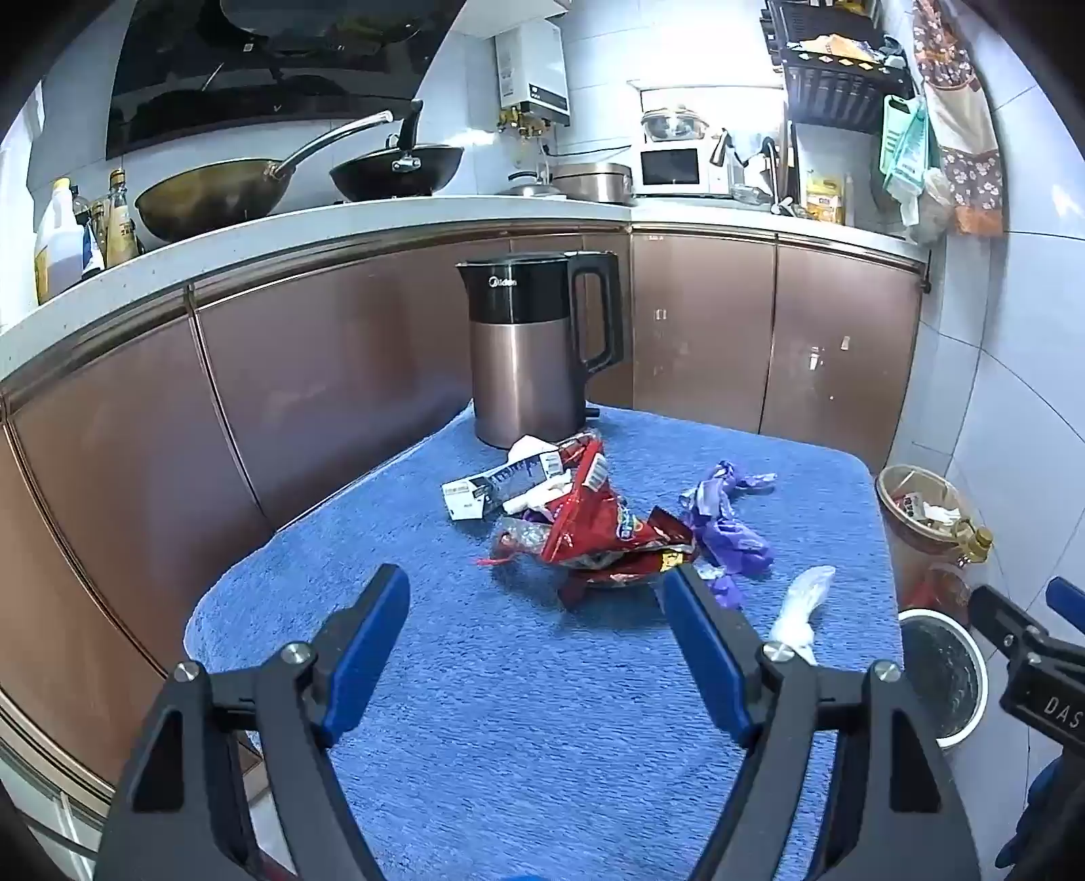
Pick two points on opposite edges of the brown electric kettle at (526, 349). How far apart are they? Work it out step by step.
True size ≈ 19.4 cm
Opposite edges: (471, 355), (623, 339)
Size in pixels = sqrt((623 - 471)^2 + (355 - 339)^2) = 153 px
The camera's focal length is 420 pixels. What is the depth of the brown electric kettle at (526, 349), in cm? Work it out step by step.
Depth = focal length * true size / size in pixels = 420 * 19.4 / 153 = 53.3 cm
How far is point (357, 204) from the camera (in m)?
0.426
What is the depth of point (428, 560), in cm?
36.3
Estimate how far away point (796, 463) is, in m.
0.442
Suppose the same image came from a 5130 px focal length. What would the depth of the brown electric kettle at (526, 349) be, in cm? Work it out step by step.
Depth = focal length * true size / size in pixels = 5130 * 19.4 / 153 = 650.5 cm
